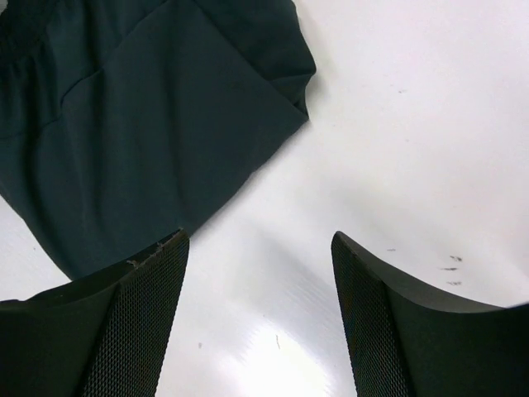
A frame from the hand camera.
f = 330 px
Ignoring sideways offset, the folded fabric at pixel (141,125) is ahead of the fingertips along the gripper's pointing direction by 129 mm.
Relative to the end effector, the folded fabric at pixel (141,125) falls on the left.
